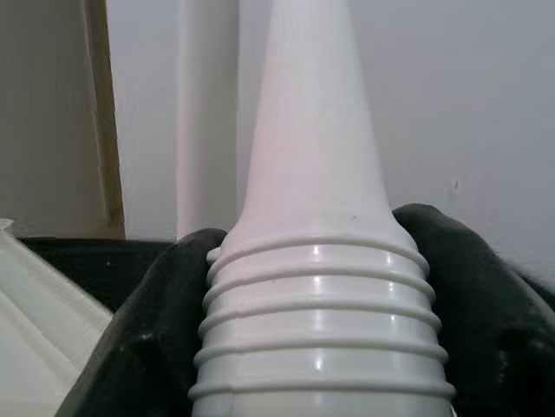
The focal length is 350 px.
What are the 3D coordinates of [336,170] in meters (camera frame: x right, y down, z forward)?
(0.011, -0.006, 0.067)

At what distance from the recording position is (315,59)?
81 millimetres

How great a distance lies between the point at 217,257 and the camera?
0.071 metres

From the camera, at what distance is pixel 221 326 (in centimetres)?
6.1

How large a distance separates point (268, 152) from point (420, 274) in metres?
0.037

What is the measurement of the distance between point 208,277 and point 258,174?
23 millimetres

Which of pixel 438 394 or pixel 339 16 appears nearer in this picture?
pixel 438 394

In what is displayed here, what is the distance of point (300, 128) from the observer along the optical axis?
0.071 m

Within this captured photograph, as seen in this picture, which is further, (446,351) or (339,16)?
(339,16)

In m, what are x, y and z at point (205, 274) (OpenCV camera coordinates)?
(-0.015, 0.015, 0.072)

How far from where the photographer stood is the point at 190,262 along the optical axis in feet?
0.232

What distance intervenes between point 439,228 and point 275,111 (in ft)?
0.137

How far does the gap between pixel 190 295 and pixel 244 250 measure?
1.5cm

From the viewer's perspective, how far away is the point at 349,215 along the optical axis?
6.3 cm

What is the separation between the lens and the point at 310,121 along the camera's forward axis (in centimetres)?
7.2

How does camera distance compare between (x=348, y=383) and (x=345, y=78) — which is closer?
(x=348, y=383)

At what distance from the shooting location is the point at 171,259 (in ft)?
0.232

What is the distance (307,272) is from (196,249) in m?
0.027

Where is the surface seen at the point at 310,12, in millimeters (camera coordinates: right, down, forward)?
(8, -47, 86)

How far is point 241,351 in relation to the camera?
5.7 centimetres
